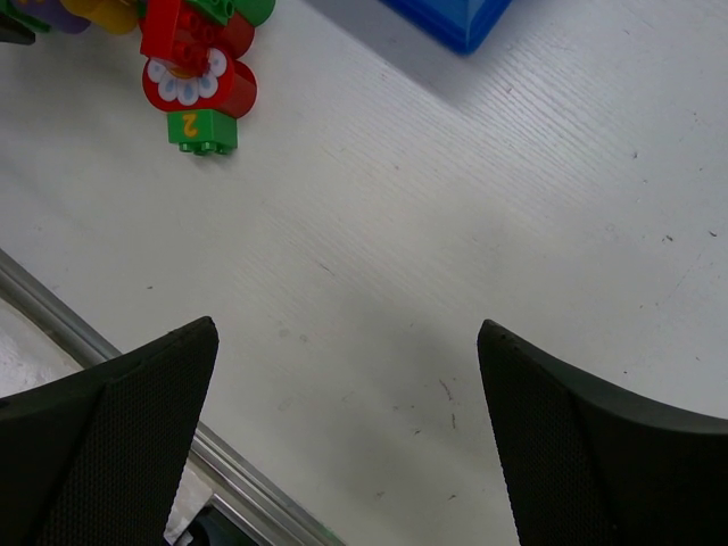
Left/right direction to push the blue tray @ x=461, y=23 to the green brick @ x=200, y=131: left.
Looking at the image, the green brick @ x=200, y=131 is positioned relative to the blue tray @ x=461, y=23 in this vertical direction: down.
